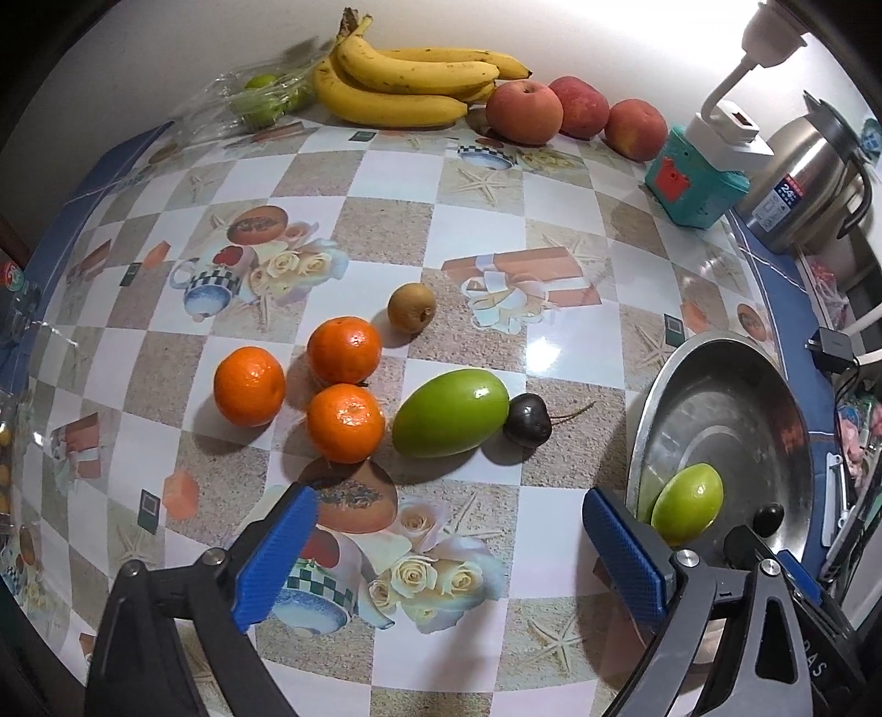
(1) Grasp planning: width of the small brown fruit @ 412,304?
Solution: 0.025m.
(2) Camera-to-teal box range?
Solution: 0.213m.
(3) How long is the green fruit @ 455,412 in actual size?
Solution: 0.055m.
